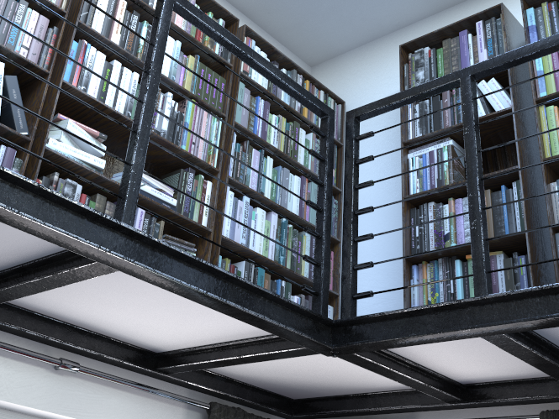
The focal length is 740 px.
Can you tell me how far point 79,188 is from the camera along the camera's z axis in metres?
2.69

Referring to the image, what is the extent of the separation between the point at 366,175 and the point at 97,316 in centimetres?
181

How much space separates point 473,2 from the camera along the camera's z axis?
12.9ft

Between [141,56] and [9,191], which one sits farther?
[141,56]

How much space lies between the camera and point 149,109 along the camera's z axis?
211cm

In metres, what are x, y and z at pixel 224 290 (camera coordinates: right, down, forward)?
(-0.16, 0.23, 2.20)

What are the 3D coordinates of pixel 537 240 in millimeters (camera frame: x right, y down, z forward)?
(1008, 118, 2980)

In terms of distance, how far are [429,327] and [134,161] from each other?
102cm

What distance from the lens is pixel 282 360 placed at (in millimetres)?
3000

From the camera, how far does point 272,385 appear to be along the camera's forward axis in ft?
11.2

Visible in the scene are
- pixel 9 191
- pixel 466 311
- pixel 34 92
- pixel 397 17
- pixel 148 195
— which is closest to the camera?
pixel 9 191

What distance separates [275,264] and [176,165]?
647 millimetres

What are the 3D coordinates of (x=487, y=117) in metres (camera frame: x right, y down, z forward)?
(0.90, -0.40, 3.24)

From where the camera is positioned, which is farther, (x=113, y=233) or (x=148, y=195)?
(x=148, y=195)

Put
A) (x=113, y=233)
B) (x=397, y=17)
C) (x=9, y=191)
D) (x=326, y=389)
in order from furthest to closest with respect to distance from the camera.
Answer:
(x=397, y=17), (x=326, y=389), (x=113, y=233), (x=9, y=191)

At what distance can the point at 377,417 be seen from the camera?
3.41 meters

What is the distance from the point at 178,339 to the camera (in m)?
2.84

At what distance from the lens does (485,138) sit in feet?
11.2

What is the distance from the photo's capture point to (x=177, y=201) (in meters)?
3.08

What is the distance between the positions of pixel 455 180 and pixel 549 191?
45cm

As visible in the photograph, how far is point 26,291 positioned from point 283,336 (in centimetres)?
80

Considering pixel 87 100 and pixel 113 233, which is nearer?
pixel 113 233

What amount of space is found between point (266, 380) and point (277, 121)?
1.25 metres
